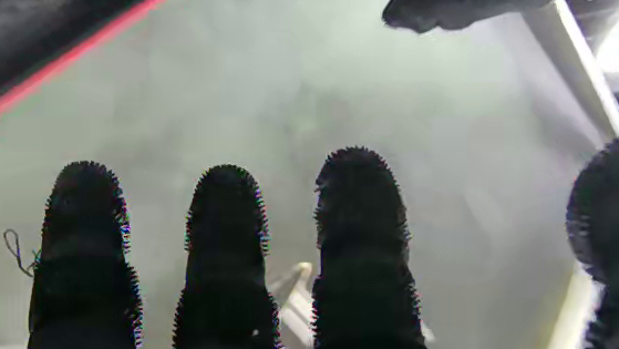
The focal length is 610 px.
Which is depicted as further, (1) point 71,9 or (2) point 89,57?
(2) point 89,57

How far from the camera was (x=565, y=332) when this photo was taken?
47.18 inches

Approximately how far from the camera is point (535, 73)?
136.8 cm

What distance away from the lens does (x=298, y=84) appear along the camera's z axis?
87.5 cm

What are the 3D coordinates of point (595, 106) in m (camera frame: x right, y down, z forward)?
(0.655, -0.166, 1.535)

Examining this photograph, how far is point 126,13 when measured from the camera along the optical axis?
258 millimetres

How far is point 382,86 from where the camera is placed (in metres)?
1.00

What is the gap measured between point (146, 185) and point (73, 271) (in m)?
0.61

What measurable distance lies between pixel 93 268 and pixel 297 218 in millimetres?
739

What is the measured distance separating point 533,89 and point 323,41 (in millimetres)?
615

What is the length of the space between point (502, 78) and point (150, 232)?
841 mm

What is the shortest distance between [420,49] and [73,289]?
104.0cm

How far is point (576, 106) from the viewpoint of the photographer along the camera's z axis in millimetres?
1489

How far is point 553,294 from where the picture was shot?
1232mm

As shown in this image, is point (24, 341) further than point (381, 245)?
Yes

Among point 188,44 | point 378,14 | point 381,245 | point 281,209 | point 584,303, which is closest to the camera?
point 381,245

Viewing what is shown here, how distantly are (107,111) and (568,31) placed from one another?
1.16 m

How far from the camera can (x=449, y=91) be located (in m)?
1.13

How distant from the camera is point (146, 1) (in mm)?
267

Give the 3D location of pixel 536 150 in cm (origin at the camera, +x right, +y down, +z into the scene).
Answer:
(44.4, -5.5, 130.7)

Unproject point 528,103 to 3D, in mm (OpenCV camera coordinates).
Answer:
(439, -150, 1321)

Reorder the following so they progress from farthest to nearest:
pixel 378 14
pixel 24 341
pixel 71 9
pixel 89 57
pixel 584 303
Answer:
pixel 584 303 → pixel 378 14 → pixel 89 57 → pixel 24 341 → pixel 71 9

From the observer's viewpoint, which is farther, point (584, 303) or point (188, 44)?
point (584, 303)
